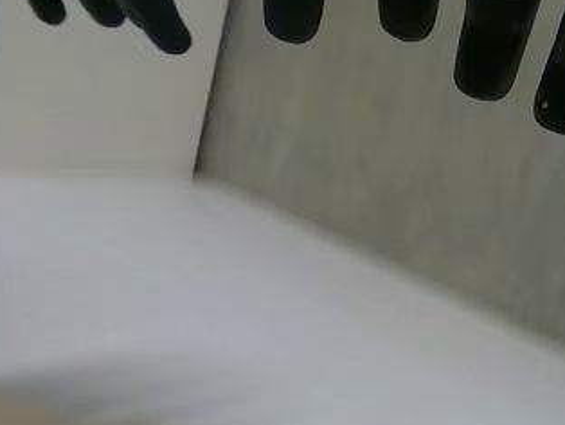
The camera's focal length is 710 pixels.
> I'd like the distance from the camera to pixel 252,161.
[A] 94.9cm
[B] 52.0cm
A
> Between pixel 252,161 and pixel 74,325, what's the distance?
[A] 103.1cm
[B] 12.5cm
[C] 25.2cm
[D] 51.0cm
D
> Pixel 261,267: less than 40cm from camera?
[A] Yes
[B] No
B
